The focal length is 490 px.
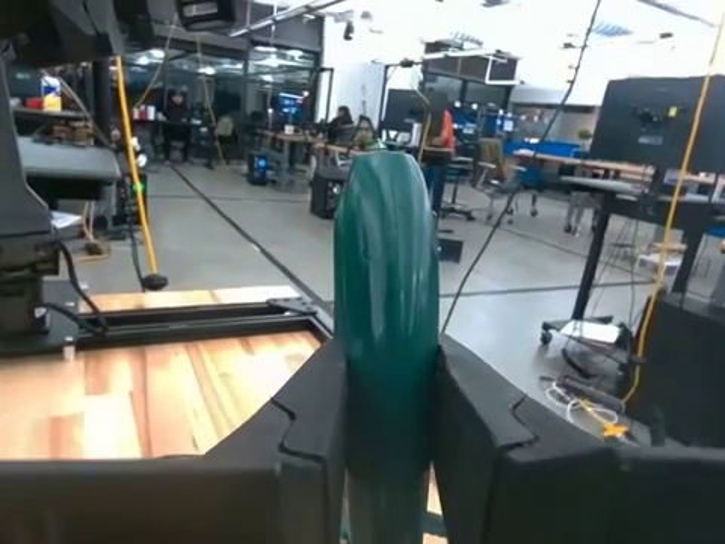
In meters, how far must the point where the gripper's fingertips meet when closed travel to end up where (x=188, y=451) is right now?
0.387

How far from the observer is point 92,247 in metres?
3.315

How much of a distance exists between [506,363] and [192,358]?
232.6 centimetres

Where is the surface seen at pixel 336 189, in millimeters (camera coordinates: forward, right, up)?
(5310, -297, 893)

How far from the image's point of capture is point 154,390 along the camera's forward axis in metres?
0.512

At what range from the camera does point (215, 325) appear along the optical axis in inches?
25.35

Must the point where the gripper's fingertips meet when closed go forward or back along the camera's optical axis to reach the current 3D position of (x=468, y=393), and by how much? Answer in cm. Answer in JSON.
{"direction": "back", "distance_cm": 3.3}

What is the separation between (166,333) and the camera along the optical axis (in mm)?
611

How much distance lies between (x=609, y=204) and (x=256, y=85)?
15.720 ft

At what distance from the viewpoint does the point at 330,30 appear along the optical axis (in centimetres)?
585.4

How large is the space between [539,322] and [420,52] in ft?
12.849

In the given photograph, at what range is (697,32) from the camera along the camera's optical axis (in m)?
5.150

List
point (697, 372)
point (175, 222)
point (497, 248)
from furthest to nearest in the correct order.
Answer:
1. point (497, 248)
2. point (175, 222)
3. point (697, 372)

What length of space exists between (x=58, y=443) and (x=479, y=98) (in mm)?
6268

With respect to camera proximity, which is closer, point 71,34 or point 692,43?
point 71,34

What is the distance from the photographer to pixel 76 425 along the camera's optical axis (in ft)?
1.436

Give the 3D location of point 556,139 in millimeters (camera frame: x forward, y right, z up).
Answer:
(6330, 2449, 1676)

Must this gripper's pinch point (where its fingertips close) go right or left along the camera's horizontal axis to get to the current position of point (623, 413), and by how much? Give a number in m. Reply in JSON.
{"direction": "right", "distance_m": 1.162}

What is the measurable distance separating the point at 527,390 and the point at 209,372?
213.0cm

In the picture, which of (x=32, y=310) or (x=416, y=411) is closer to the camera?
(x=416, y=411)

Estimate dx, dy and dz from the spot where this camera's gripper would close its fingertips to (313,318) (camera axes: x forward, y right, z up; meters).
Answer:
(0.609, -0.078, -0.049)

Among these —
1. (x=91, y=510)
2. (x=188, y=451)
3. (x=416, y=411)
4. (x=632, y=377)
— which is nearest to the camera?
(x=91, y=510)

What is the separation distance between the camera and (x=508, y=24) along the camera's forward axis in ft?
18.861

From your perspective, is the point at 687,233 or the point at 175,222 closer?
the point at 687,233

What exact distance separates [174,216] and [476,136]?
371.4 cm

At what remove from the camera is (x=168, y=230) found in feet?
13.780

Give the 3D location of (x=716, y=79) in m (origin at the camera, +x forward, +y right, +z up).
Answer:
(2.096, 1.463, 0.797)
